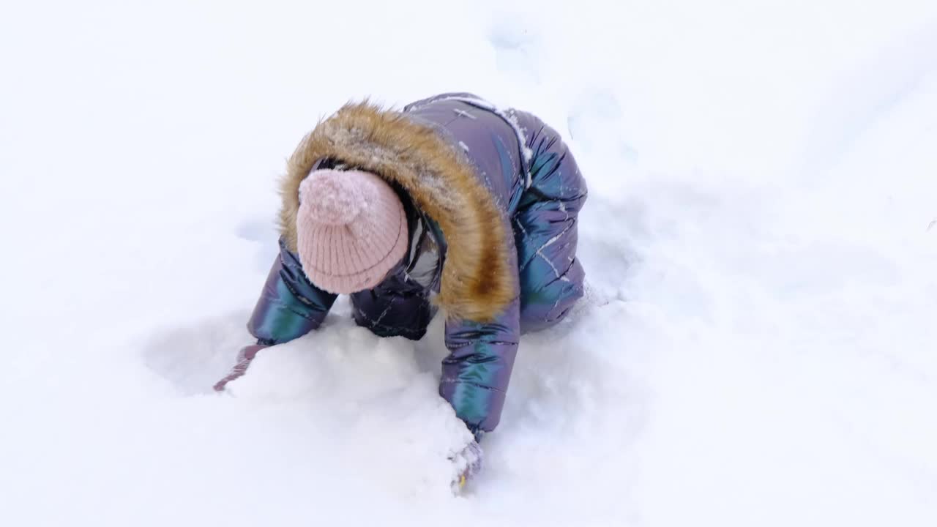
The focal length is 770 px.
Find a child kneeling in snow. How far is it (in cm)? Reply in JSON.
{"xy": [429, 237], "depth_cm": 139.6}
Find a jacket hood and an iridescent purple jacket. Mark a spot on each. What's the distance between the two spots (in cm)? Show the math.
Jacket hood: pixel (427, 189), depth ≈ 130.5 cm
Iridescent purple jacket: pixel (411, 285), depth ≈ 156.8 cm
Gap in the image plane ≈ 17.7 cm
Depth gap = 156.8 - 130.5 = 26.3 cm
Distance = sqrt(gap in the image plane^2 + depth gap^2) = sqrt(17.7^2 + 26.3^2) = 31.7 cm
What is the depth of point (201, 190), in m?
2.122
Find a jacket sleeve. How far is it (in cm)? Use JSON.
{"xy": [481, 362], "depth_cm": 147.5}
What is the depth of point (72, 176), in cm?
207.3
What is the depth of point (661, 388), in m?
1.653
